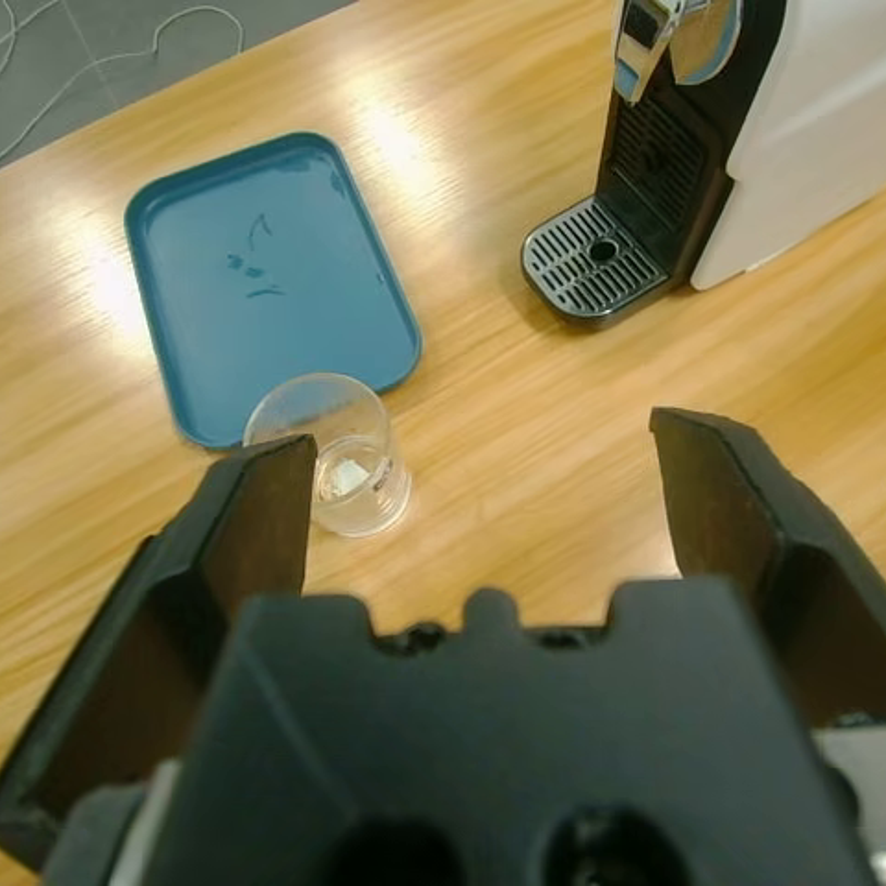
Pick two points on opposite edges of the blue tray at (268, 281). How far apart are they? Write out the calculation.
True size ~ 17.3 cm
Opposite edges: (150, 329), (380, 244)
Size in pixels = sqrt((380 - 150)**2 + (329 - 244)**2) = 245 px
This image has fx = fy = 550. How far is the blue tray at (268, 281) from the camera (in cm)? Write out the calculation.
Distance = focal length * true size / size in pixels = 550 * 17.3 / 245 = 38.8 cm
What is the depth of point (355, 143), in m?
0.438
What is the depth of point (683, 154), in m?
0.292
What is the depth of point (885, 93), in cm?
27.9
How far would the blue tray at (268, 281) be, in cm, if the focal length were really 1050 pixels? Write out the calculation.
Distance = focal length * true size / size in pixels = 1050 * 17.3 / 245 = 74.1 cm
